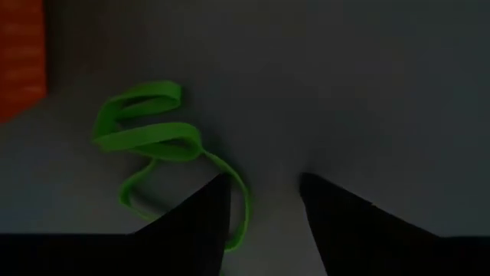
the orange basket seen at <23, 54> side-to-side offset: 0.092 meters left
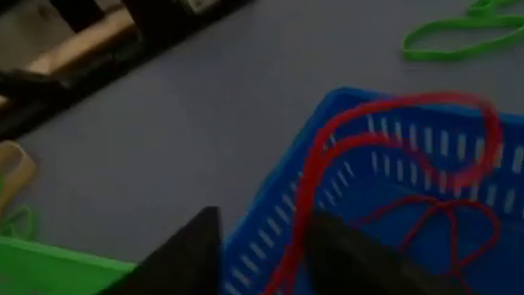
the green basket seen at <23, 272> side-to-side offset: 0.141 meters left
